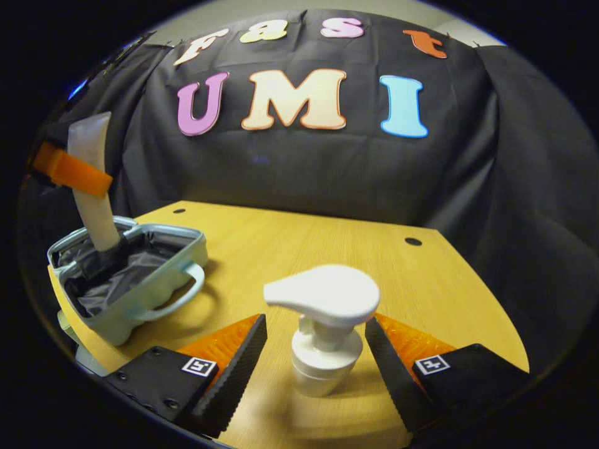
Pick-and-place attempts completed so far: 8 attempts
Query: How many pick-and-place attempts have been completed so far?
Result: 8 attempts have been completed so far.
Query: ok so the point at <385, 125> and the suitcase handle near <197, 279>, which one is further away from the camera in this shot
Reply in plain English.
Result: Seen from the camera, of the point at <385, 125> and the suitcase handle near <197, 279> the further one is the point at <385, 125>.
Query: Is the point at <259, 206> less than 80 inches away from where the picture was taken? Answer yes or no.
Result: Yes
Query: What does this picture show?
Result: A fisheye view shows a gripper with black and orange fingers around a white pump-top dispenser on a light wooden table, with a small pale blue case to the left and colorful letters on a black curtain behind.
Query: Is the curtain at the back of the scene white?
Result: No, the curtain is black.
Query: Find the depth of the wooden table near <304, 243>. No need to be exact. Reply in plain English.
Result: The wooden table near <304, 243> appears at a camera distance of 21 inches.
